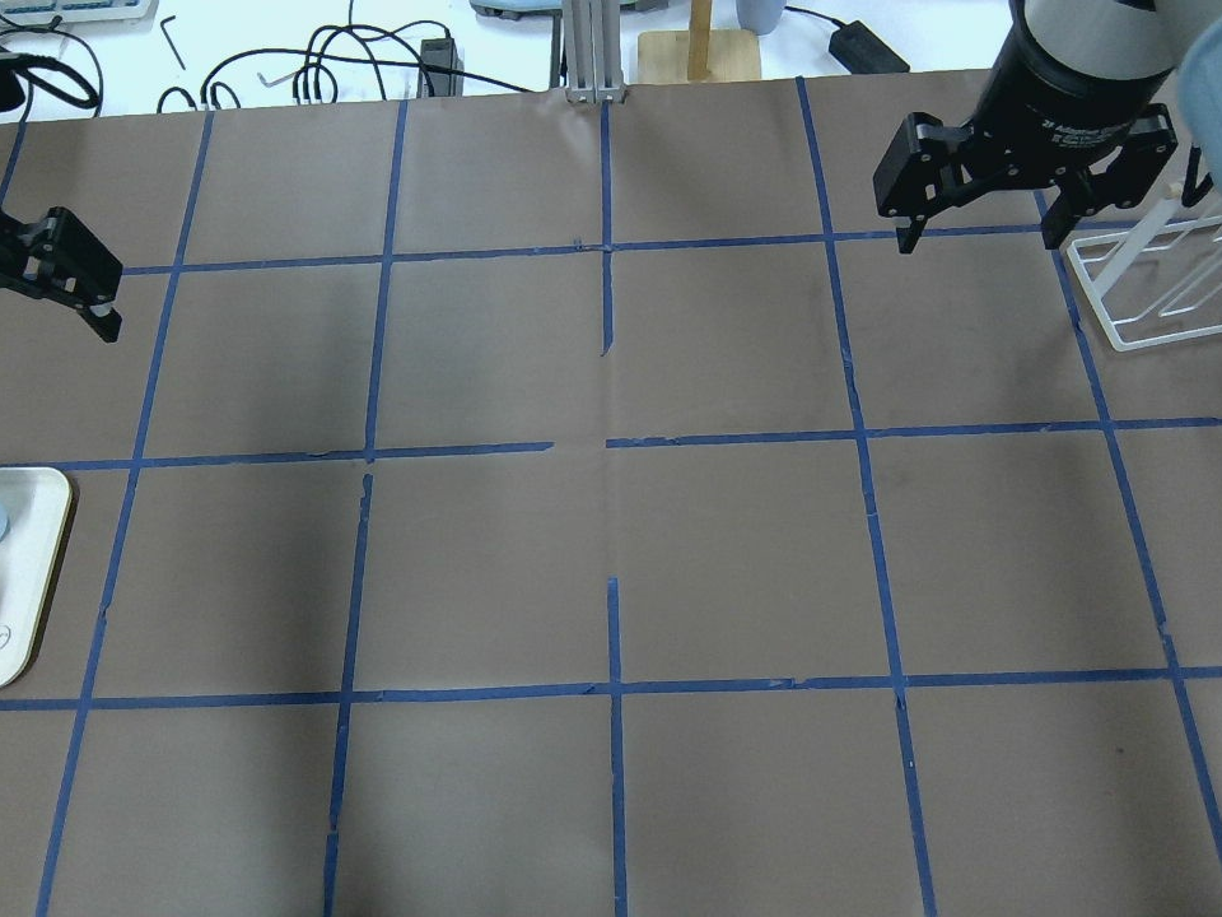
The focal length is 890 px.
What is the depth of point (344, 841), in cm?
74.4
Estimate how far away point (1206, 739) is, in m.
0.743
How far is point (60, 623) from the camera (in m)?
0.837
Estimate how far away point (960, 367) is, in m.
0.900
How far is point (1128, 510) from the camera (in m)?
0.829
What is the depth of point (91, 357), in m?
0.956
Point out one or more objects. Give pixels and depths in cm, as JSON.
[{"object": "blue cup on desk", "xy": [760, 17], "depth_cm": 117.9}, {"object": "black power adapter", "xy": [853, 45], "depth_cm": 116.0}, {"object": "cream plastic tray", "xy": [5, 586], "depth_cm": 85.6}, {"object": "white wire cup rack", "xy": [1152, 284], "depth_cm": 91.5}, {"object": "aluminium frame post", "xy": [593, 66], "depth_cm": 101.8}, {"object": "wooden mug tree stand", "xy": [699, 54], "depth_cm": 114.9}]
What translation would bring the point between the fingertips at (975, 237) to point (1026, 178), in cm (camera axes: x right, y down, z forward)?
-0.3, -1.5, -7.2
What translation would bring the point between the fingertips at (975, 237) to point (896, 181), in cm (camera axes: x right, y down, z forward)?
-7.5, -1.4, -7.0
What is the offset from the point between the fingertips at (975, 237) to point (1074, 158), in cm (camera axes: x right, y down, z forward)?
-0.5, -0.8, -12.7
